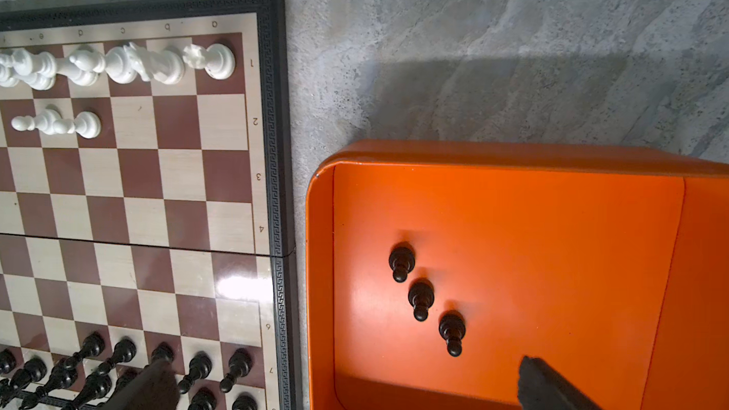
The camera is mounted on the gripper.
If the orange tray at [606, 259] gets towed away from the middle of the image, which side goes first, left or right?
right

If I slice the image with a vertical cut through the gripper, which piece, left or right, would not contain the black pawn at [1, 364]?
right

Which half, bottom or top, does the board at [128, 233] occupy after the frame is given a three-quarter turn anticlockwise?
top

